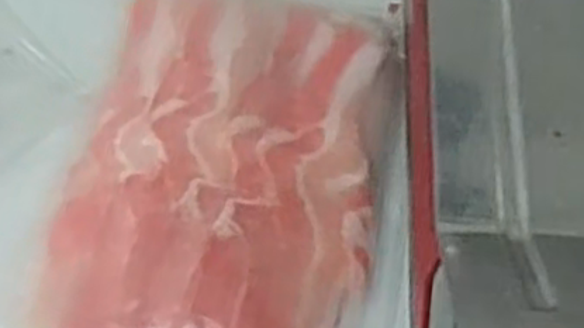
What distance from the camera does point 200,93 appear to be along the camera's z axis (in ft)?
1.697

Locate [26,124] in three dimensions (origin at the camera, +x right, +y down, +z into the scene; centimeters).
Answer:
(-14.5, -2.1, 53.0)

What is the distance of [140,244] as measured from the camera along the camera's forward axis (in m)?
0.474

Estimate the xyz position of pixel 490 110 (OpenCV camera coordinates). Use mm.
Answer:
(87, -23, 427)

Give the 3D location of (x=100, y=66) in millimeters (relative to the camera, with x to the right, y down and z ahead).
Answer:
(-107, -55, 547)

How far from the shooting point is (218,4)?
563mm

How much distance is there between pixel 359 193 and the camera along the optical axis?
0.501 metres

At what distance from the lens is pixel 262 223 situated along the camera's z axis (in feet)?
1.559

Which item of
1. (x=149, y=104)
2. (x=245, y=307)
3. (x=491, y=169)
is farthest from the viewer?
(x=149, y=104)

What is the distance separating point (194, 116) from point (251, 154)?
1.47 inches

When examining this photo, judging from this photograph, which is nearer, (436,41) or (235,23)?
(436,41)

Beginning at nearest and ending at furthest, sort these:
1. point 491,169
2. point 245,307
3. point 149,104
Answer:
point 491,169
point 245,307
point 149,104

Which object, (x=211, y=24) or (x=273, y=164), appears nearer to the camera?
(x=273, y=164)

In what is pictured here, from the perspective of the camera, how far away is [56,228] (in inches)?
19.54

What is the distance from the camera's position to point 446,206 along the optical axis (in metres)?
0.411

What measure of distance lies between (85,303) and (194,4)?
188 millimetres

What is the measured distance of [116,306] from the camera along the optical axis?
0.471 metres

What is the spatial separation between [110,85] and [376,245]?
172mm

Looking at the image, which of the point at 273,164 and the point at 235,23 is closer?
the point at 273,164

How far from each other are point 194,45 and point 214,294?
0.151 meters

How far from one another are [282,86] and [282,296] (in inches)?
4.71

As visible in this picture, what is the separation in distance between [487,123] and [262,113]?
13.3 cm

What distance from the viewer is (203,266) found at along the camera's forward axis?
18.36 inches
